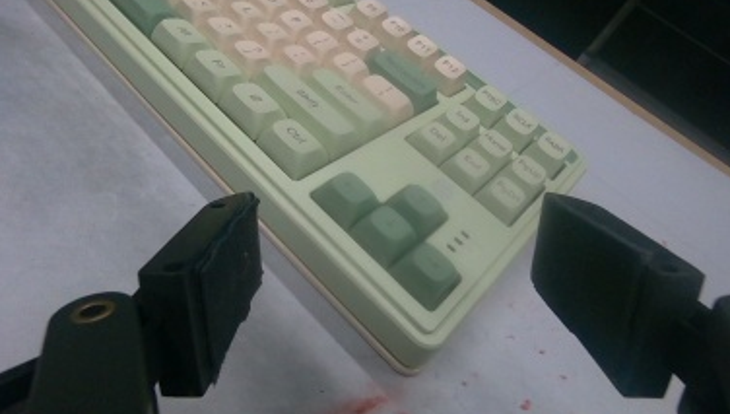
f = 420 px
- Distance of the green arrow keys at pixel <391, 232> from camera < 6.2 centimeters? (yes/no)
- No
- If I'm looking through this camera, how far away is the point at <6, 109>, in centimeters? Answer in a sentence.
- Along the camera's viewing axis, the point at <6, 109> is 15.4 centimeters out.
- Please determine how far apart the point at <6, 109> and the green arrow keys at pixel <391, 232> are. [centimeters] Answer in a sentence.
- Between the point at <6, 109> and the green arrow keys at pixel <391, 232>, the distance is 14.8 centimeters.
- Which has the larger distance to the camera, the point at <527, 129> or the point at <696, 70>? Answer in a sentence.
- Between the point at <527, 129> and the point at <696, 70>, the more distant from the lens is the point at <696, 70>.
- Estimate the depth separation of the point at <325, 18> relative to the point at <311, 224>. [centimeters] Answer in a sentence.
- Relative to the point at <311, 224>, the point at <325, 18> is further back by 6.9 centimeters.
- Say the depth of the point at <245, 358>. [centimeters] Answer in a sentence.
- The point at <245, 358> sits 12.7 centimeters from the camera.
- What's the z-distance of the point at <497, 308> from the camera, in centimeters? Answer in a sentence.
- The point at <497, 308> sits 17.5 centimeters from the camera.
